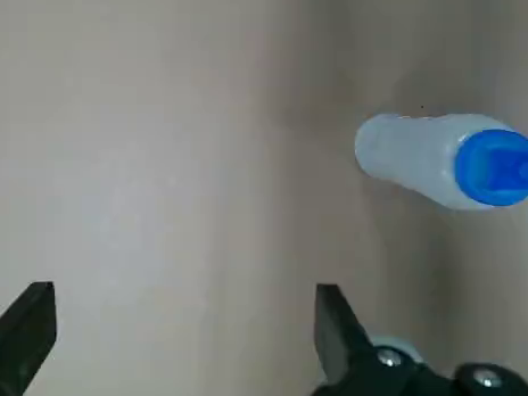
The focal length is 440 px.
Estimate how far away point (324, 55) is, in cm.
58.6
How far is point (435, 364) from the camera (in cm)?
61.0
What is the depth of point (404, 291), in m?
0.605
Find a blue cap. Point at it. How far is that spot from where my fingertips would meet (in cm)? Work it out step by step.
Where the fingertips would meet: pixel (187, 290), depth ≈ 15.6 cm
Blue cap: pixel (501, 168), depth ≈ 34.3 cm
Forward = object depth - fingertip depth = 34.3 - 15.6 = 18.7 cm
Right of the fingertips ≈ 23.6 cm
Down from the fingertips ≈ -3.4 cm
Total distance = sqrt(forward^2 + right^2 + down^2) = sqrt(18.7^2 + 23.6^2 + (-3.4)^2) = 30.3 cm
